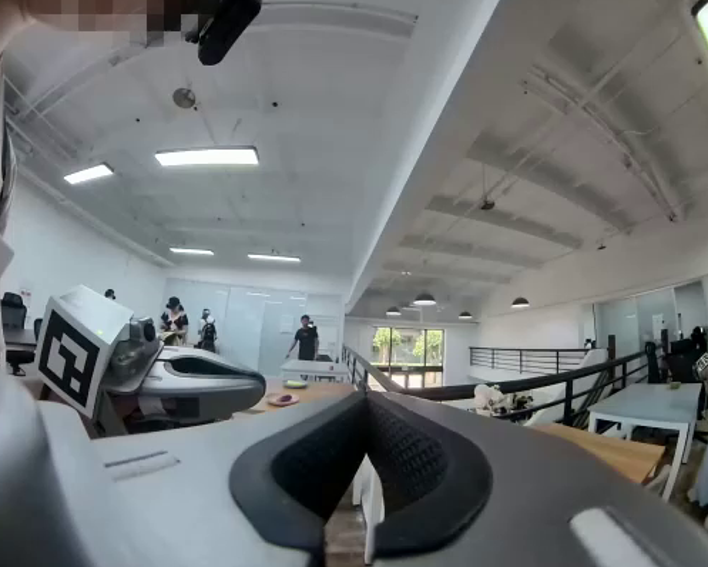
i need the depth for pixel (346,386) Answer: around 209 cm
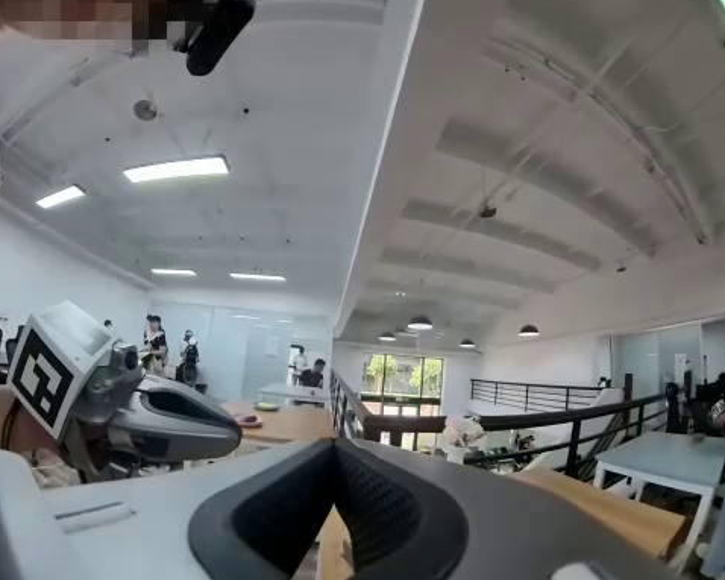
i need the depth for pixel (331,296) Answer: around 580 cm
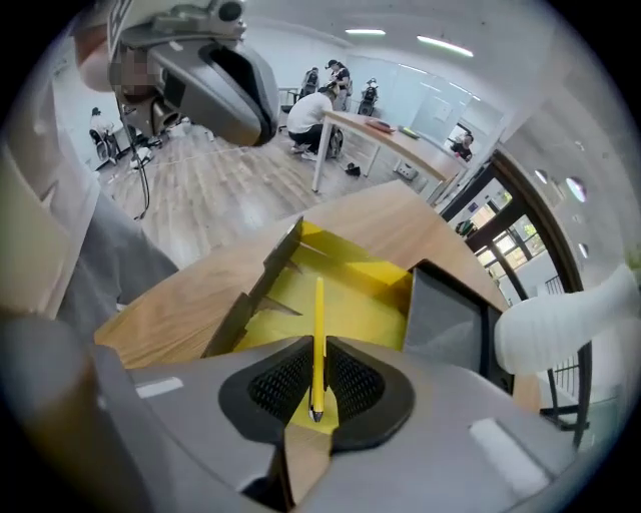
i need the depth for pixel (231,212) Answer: around 113 cm
